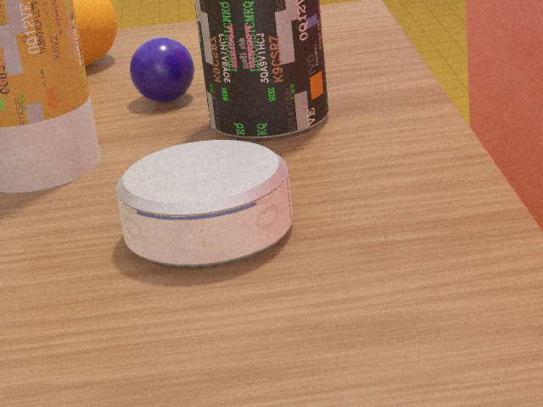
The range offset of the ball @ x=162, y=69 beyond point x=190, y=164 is 17.0 cm.
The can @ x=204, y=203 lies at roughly 53.2 cm from the camera.
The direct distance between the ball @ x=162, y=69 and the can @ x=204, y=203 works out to 23.3 cm.
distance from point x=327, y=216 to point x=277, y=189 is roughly 4.7 cm
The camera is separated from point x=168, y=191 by 54.8 cm.
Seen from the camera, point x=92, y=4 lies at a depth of 83.1 cm.
